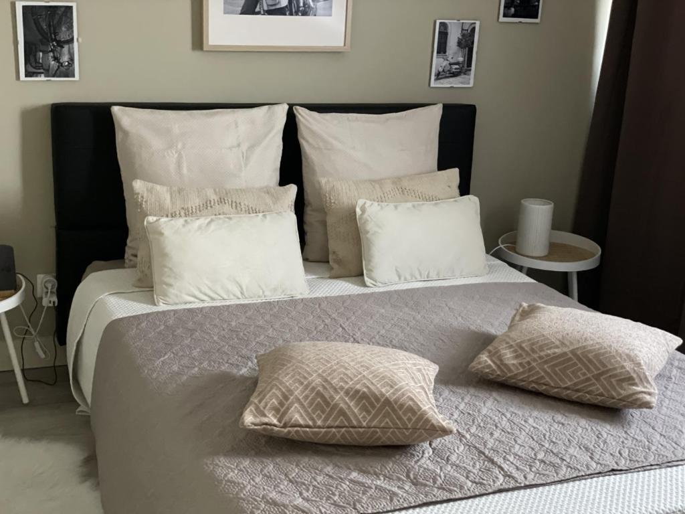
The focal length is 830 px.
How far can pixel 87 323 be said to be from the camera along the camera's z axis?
2596 mm

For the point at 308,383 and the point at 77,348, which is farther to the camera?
the point at 77,348

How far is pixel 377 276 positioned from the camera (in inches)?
109

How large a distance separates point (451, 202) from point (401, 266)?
1.03 feet

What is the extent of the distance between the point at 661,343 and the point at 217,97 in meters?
1.75

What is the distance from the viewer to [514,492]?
5.49 feet

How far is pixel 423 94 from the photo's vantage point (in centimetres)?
331

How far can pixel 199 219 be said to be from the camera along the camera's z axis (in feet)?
8.44

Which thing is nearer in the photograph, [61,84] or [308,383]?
[308,383]

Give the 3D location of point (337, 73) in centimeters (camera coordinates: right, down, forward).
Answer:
(-2, -70, 316)

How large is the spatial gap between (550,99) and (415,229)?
1.12m

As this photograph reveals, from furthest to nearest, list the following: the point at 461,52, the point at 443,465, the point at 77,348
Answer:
the point at 461,52, the point at 77,348, the point at 443,465

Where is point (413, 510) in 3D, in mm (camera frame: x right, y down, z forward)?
(137, 488, 1596)

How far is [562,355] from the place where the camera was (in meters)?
2.01

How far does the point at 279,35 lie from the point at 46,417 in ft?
5.12

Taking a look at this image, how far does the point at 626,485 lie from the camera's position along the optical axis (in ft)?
5.62

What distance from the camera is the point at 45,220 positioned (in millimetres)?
2941

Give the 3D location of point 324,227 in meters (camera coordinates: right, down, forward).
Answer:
(-0.06, -0.10, 2.95)

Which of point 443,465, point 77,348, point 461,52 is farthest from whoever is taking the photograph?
point 461,52

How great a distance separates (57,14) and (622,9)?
2144 millimetres

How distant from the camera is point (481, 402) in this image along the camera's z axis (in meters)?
1.98

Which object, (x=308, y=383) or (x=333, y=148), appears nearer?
(x=308, y=383)

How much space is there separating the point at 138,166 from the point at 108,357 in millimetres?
732
